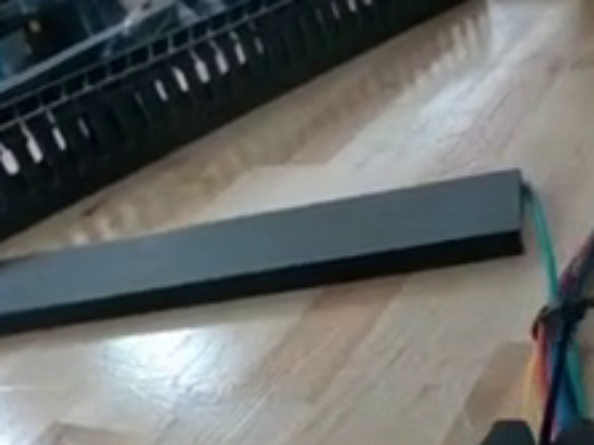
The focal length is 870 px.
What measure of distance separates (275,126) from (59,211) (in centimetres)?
11.8

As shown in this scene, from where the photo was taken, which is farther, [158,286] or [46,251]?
[46,251]

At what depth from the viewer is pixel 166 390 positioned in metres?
0.277

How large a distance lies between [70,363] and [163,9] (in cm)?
49.7

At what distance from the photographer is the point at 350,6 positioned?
21.95 inches

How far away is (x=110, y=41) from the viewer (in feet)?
2.363

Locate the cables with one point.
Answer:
(566, 323)

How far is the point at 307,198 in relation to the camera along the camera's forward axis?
381 mm

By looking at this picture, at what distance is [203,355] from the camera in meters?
0.288

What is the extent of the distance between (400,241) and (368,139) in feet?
0.434

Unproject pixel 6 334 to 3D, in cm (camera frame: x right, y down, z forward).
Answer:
(-10.8, 4.4, 34.9)

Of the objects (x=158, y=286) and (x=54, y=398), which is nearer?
(x=54, y=398)

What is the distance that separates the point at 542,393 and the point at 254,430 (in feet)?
0.267

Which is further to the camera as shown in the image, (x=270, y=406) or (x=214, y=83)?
(x=214, y=83)

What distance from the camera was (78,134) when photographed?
46.6cm

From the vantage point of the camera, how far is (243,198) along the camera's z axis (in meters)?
0.402

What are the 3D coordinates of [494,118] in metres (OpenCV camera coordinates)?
(0.091, -0.048, 0.397)

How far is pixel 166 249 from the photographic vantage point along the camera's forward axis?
353mm
